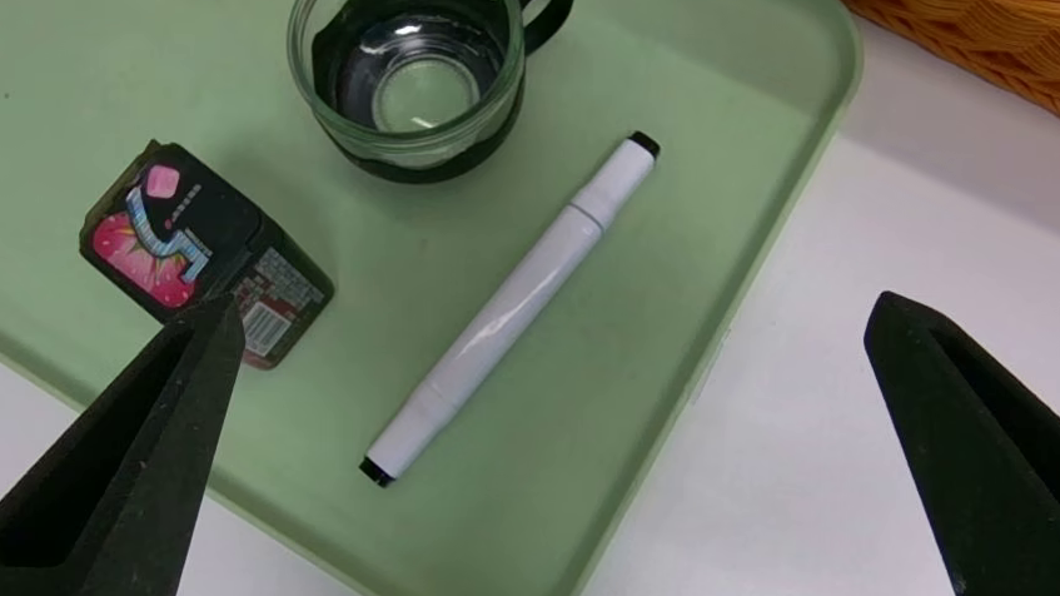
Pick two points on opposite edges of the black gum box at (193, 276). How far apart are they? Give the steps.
Real span ≈ 4.0 cm
Opposite edges: (159, 320), (253, 203)
Span in the image = √((253 − 159)² + (320 − 203)²) = 150 px
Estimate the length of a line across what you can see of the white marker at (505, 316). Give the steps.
Real span ≈ 15.3 cm
Opposite edges: (372, 479), (651, 140)
Span in the image = √((651 − 372)² + (479 − 140)²) = 439 px
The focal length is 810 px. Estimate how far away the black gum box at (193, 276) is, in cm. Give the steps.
Depth = focal length × real span ÷ span in the image = 810 × 4.0 ÷ 150 = 21.6 cm
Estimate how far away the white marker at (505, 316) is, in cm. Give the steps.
Depth = focal length × real span ÷ span in the image = 810 × 15.3 ÷ 439 = 28.2 cm
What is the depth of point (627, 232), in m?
0.29
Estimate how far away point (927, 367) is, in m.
0.10
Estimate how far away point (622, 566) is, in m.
0.28
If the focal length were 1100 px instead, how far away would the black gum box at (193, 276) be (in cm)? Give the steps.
Depth = focal length × real span ÷ span in the image = 1100 × 4.0 ÷ 150 = 29.3 cm
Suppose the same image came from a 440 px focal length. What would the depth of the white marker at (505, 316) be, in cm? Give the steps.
Depth = focal length × real span ÷ span in the image = 440 × 15.3 ÷ 439 = 15.3 cm
